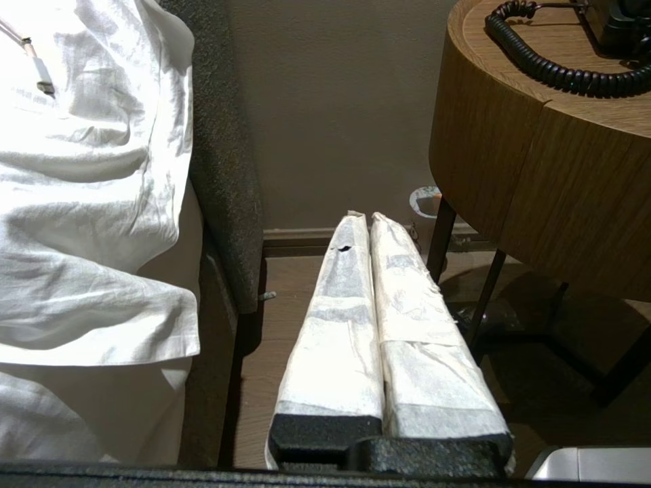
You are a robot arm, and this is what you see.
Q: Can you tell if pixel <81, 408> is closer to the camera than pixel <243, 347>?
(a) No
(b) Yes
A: (b)
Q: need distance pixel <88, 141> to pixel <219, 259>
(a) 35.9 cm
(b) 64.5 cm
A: (a)
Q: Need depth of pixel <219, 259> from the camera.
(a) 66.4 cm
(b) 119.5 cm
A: (a)
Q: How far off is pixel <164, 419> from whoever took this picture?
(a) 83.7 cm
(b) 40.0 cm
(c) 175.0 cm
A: (b)
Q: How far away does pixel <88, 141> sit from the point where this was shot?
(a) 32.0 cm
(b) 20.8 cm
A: (a)
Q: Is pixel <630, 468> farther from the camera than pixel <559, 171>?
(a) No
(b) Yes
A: (b)
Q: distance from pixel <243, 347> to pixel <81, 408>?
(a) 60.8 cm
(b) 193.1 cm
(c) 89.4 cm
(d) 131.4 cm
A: (a)
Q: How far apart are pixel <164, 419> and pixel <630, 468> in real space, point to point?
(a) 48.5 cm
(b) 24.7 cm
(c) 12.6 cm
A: (a)
